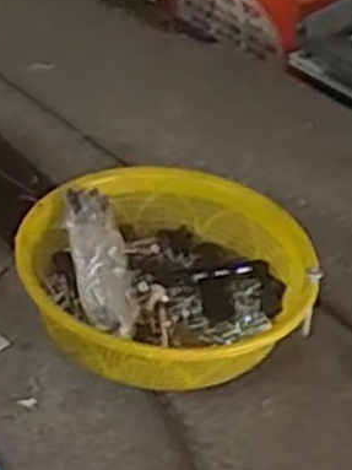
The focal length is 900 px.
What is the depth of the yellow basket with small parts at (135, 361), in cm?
61.3
